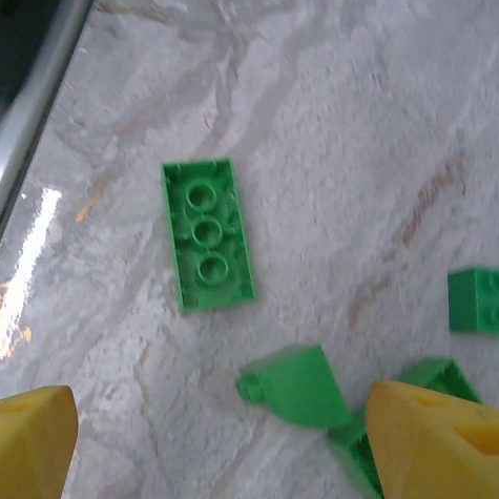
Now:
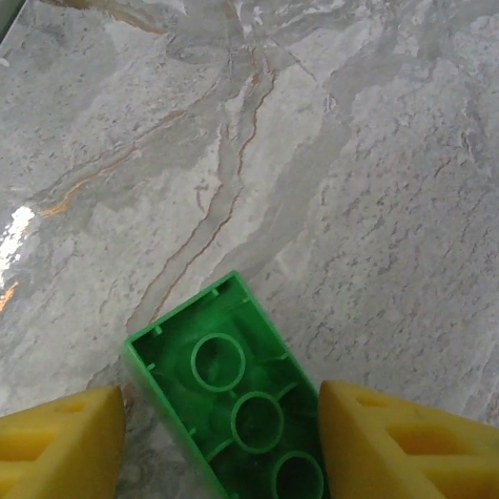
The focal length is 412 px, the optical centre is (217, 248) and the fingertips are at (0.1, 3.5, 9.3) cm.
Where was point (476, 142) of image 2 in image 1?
[381, 77]
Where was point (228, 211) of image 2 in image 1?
[224, 128]
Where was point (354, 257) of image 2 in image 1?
[303, 150]
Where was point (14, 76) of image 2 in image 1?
[90, 58]
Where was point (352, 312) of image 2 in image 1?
[303, 181]
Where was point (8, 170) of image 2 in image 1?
[95, 111]
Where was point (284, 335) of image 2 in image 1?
[263, 195]
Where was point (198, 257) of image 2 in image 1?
[209, 155]
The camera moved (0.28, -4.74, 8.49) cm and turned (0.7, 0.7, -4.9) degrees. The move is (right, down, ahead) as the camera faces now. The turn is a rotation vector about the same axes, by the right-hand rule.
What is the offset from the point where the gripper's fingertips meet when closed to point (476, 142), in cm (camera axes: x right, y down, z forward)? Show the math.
Same point in image 1: (381, 77)
Lens distortion: small
Corrected for the turn = (381, 77) rotated by (-0.7, -0.7, 4.9) degrees = (388, 98)
Shift in x = 388 - 476 = -88 px
Pixels from centre = 388 - 217 = 171 px
Depth = (focal length × move right - pixels from centre × move ahead) / shift = (412 × 0.28 - 171 × 8.49) / (-88) = (115.36 - 1451.79) / (-88) = -1336.43 / (-88) = 15.2 cm
Right of the camera ≈ 9.7 cm
Down from the camera ≈ -4.0 cm
Offset = (right, down, depth) - fingertips = (9.7, -4.0, 15.2) - (0.1, 3.5, 9.3) = (9.6, -7.5, 5.9) cm
Would closing now pinch that exact spot? no
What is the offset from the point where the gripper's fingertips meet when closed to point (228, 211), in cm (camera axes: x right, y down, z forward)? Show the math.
Same point in image 1: (224, 128)
Lens distortion: small
Corrected for the turn = (224, 128) rotated by (-0.7, -0.7, 4.9) degrees = (229, 134)
Shift in y = 134 - 211 = -77 px
Pixels from centre = 134 - 248 = -114 px
Depth = (focal length × move down - pixels from centre × move ahead) / shift = (412 × (-4.74) - (-114) × 8.49) / (-77) = (-1952.88 - (-967.86)) / (-77) = -985.02 / (-77) = 12.8 cm
Right of the camera = (x - centre x) × depth / focal length = (228 - 217) × 12.8 / 412 = 0.3 cm
Down from the camera = (y - centre y) × depth / focal length = (211 - 248) × 12.8 / 412 = -1.1 cm
Offset = (right, down, depth) - fingertips = (0.3, -1.1, 12.8) - (0.1, 3.5, 9.3) = (0.2, -4.6, 3.5) cm
Would closing now pinch that exact spot? no
